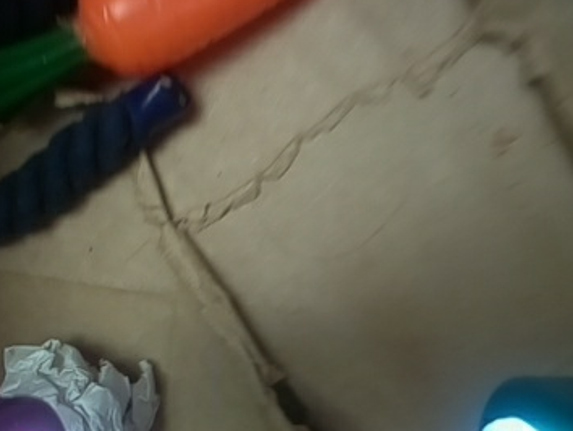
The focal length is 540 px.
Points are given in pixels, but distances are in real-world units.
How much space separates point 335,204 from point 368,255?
1.3 centimetres

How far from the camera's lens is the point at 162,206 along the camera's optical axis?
4.55 inches

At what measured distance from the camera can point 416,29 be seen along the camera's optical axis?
110mm

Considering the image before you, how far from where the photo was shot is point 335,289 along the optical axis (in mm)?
118

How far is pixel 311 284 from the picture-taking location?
0.118 m

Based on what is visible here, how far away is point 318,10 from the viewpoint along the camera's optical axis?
0.111 meters

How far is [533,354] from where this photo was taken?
120 millimetres

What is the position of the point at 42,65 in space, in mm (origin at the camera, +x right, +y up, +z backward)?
(-43, 27, -92)

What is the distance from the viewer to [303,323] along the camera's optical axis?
119 millimetres

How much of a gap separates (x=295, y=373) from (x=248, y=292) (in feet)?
0.071

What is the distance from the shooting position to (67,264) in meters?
0.120

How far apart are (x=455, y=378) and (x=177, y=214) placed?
7.2 cm

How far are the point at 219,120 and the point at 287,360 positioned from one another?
5.6cm

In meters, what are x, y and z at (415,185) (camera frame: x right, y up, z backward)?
(0.027, 0.006, -0.115)

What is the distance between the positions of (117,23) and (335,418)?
0.311 ft

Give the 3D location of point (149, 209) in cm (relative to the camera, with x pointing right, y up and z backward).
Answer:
(-3.0, 0.1, -11.6)

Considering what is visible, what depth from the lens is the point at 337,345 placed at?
0.393 ft

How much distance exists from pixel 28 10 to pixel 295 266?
0.073 meters
